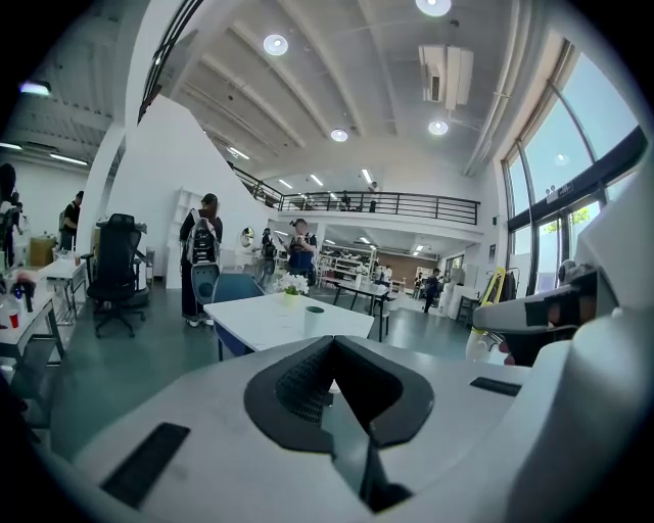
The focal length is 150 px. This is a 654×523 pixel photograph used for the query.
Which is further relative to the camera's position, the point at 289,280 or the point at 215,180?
the point at 215,180

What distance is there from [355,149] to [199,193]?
17.951ft

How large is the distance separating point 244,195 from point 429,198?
5.331 m

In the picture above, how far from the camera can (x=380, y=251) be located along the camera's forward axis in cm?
644.6

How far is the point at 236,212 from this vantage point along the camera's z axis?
3346 mm

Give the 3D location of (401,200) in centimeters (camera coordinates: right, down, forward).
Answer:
(229.6, -194.3, 456.3)

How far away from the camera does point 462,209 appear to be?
12.232ft

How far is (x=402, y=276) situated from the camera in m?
5.942

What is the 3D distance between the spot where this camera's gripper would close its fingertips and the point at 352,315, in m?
0.889

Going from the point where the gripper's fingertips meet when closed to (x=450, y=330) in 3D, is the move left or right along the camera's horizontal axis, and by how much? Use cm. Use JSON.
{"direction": "right", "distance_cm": 270.8}

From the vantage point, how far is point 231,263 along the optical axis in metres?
3.141

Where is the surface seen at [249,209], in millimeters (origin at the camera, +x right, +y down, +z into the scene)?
(-2110, -1335, 3686)

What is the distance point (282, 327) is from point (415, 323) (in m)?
3.514

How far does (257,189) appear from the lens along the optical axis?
5215 millimetres

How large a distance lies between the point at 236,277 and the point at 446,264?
6699 mm

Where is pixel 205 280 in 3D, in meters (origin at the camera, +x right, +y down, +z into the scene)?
(-1.354, 0.217, 1.411)

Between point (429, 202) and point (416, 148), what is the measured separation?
84.42 inches

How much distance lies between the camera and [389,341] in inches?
83.25

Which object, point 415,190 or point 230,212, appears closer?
point 230,212

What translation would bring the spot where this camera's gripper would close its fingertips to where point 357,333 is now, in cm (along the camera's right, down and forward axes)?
(12.0, 29.3, 57.5)

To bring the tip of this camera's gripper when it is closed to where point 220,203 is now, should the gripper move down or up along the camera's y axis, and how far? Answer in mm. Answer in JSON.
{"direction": "up", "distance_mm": 1325}

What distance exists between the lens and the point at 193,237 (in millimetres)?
1237

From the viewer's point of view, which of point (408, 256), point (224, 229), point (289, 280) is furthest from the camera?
point (408, 256)

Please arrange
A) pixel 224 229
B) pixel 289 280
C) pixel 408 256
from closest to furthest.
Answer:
pixel 289 280 < pixel 224 229 < pixel 408 256

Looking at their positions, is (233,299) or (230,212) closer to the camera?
(233,299)

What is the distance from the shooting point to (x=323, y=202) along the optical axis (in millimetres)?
5970

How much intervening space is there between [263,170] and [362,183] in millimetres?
5185
